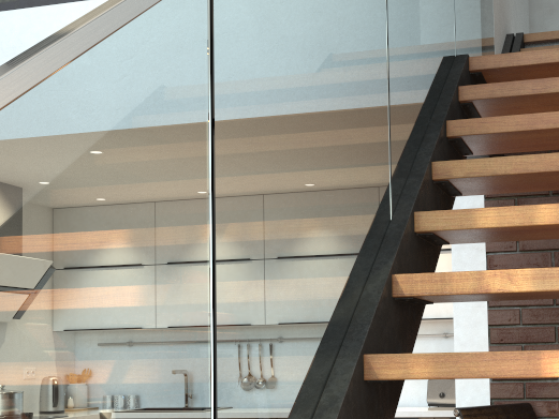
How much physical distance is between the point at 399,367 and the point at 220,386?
0.59 meters

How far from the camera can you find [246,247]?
4.59 ft

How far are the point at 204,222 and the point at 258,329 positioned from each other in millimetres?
232

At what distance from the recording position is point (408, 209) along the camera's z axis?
7.59 feet

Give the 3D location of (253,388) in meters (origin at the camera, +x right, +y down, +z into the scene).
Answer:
(-0.04, 0.26, 1.39)

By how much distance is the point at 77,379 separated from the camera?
0.96 meters

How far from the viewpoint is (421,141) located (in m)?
2.69

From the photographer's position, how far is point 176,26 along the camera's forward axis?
4.05ft

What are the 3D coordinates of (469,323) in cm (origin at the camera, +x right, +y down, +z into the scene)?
(86, 52, 426)

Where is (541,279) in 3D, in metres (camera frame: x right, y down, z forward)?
(0.55, 0.14, 1.95)

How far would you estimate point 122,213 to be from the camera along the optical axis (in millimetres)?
1068

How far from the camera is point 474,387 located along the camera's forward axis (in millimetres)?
4205

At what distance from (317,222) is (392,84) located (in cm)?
76

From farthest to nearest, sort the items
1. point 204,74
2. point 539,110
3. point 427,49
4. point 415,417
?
point 415,417 > point 539,110 > point 427,49 > point 204,74

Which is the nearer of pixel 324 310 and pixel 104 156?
pixel 104 156

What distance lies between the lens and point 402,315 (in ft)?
7.05

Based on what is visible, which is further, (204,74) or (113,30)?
(204,74)

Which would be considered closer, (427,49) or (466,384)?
(427,49)

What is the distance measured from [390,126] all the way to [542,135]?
71 cm

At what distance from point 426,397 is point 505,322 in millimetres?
2587

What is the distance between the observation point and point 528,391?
4.12 metres

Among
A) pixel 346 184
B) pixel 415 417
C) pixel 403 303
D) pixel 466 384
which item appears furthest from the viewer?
pixel 415 417

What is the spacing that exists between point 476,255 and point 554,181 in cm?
170
